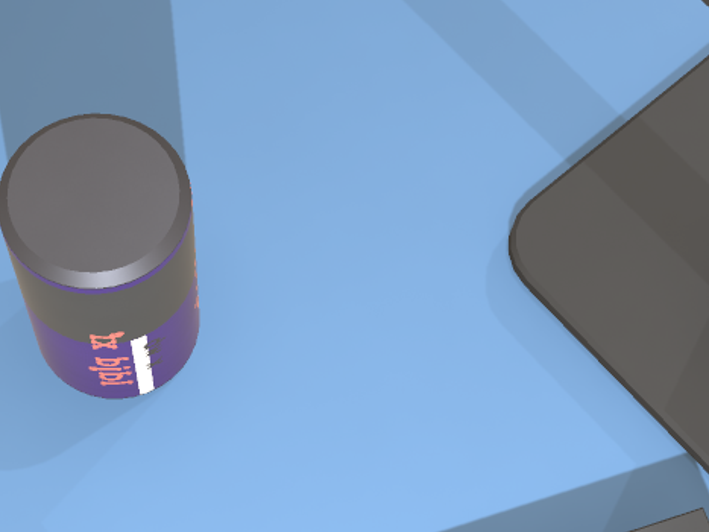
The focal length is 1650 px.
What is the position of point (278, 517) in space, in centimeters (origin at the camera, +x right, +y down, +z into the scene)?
(-3.0, 9.8, 64.2)

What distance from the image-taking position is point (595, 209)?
2.274 feet

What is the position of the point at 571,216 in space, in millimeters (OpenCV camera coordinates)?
(91, -21, 691)

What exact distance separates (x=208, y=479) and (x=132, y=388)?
4.7 centimetres

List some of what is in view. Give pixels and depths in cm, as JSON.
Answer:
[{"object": "can", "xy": [103, 253], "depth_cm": 54.9}]

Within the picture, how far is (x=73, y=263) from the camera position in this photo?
547mm

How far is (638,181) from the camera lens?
0.699 metres

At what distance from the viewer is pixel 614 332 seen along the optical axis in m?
0.671

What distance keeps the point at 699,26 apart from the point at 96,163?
12.24 inches

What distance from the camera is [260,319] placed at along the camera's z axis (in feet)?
2.212

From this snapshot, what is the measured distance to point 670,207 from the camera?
69.6 centimetres

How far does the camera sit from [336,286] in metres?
0.682

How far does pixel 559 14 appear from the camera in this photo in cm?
74.2
